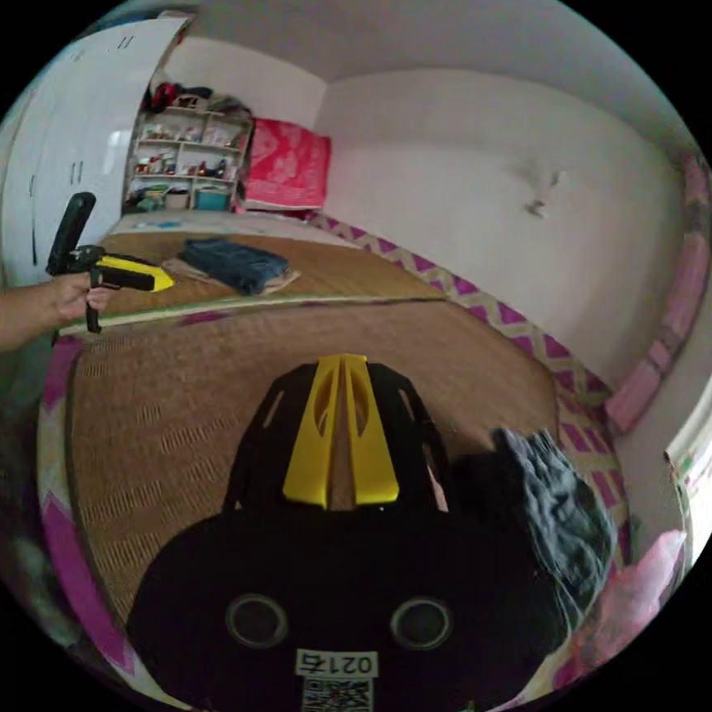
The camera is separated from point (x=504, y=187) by 129 centimeters.
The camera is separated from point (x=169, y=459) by 26 centimeters.
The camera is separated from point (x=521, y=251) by 138 centimeters.
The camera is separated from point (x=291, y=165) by 200 centimeters.
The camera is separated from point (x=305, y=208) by 237 centimeters.
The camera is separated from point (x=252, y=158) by 173 centimeters.
